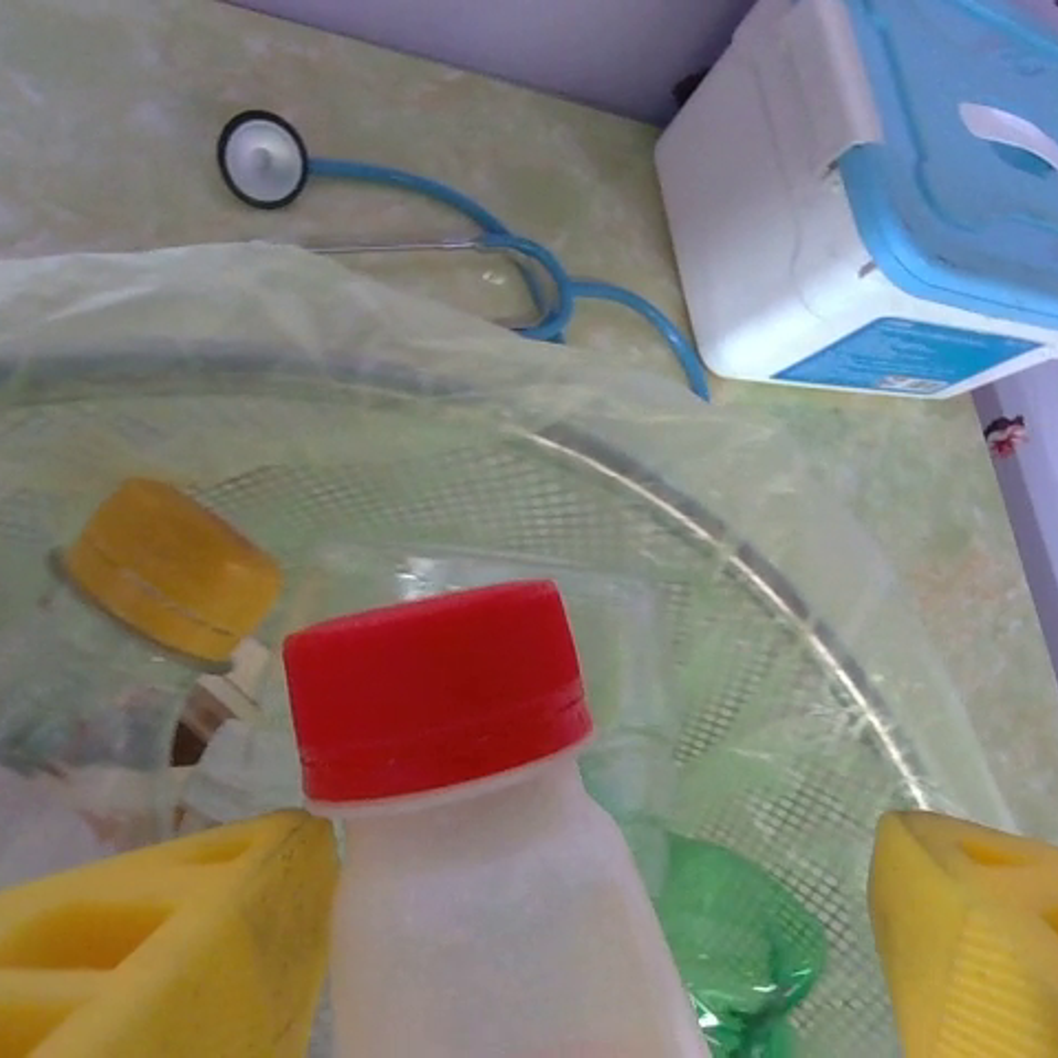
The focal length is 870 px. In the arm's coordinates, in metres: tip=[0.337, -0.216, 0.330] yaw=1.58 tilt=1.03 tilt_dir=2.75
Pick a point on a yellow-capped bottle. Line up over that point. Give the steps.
Yellow-capped bottle: at (164, 574)
Spot straight below the gripper: (599, 799)
Error right in the image ≈ -0.044 m
Error up in the image ≈ 0.032 m
Image right, in the arm's axes = (cos(yaw), sin(yaw)) = (cos(1.58), sin(1.58)) = (-0.009, 1.000)
Image up, in the arm's axes = (-sin(yaw), cos(yaw)) = (-1.000, -0.009)
Move = error right × image right + error up × image up = -0.044 × (-0.009, 1.000) + 0.032 × (-1.000, -0.009) = (-0.032, -0.044) m
Goal = tip + move = (0.337, -0.216) + (-0.032, -0.044) = (0.305, -0.260) m
Distance to move = √((-0.032)² + (-0.044)²) = 0.054 m
Lined up before the move (within 0.02 m)? 0.054 ≥ 0.02, so no
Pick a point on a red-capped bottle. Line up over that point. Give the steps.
Red-capped bottle: at (439, 693)
Spot straight below the gripper: (599, 799)
Error right in the image ≈ -0.021 m
Error up in the image ≈ 0.008 m
Image right, in the arm's axes = (cos(yaw), sin(yaw)) = (cos(1.58), sin(1.58)) = (-0.009, 1.000)
Image up, in the arm's axes = (-sin(yaw), cos(yaw)) = (-1.000, -0.009)
Move = error right × image right + error up × image up = -0.021 × (-0.009, 1.000) + 0.008 × (-1.000, -0.009) = (-0.008, -0.021) m
Goal = tip + move = (0.337, -0.216) + (-0.008, -0.021) = (0.329, -0.237) m
Distance to move = √((-0.008)² + (-0.021)²) = 0.022 m
Lined up before the move (within 0.02 m)? 0.022 ≥ 0.02, so no
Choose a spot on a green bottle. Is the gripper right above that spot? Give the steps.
Green bottle: at (737, 937)
Spot straight below the gripper: (599, 799)
Error right in the image ≈ 0.078 m
Error up in the image ≈ -0.019 m
Image right, in the arm's axes = (cos(yaw), sin(yaw)) = (cos(1.58), sin(1.58)) = (-0.009, 1.000)
Image up, in the arm's axes = (-sin(yaw), cos(yaw)) = (-1.000, -0.009)
Move = error right × image right + error up × image up = 0.078 × (-0.009, 1.000) + (-0.019) × (-1.000, -0.009) = (0.018, 0.078) m
Goal = tip + move = (0.337, -0.216) + (0.018, 0.078) = (0.355, -0.138) m
Distance to move = √(0.018² + 0.078²) = 0.080 m
Lined up (within 0.02 m)? 0.080 ≥ 0.02, so no
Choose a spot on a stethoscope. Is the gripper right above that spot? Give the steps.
Stethoscope: at (265, 162)
Spot straight below the gripper: (599, 799)
Error right in the image ≈ -0.023 m
Error up in the image ≈ 0.322 m
Image right, in the arm's axes = (cos(yaw), sin(yaw)) = (cos(1.58), sin(1.58)) = (-0.009, 1.000)
Image up, in the arm's axes = (-sin(yaw), cos(yaw)) = (-1.000, -0.009)
Move = error right × image right + error up × image up = -0.023 × (-0.009, 1.000) + 0.322 × (-1.000, -0.009) = (-0.322, -0.026) m
Goal = tip + move = (0.337, -0.216) + (-0.322, -0.026) = (0.015, -0.242) m
Distance to move = √((-0.322)² + (-0.026)²) = 0.323 m
Lined up (within 0.02 m)? 0.323 ≥ 0.02, so no
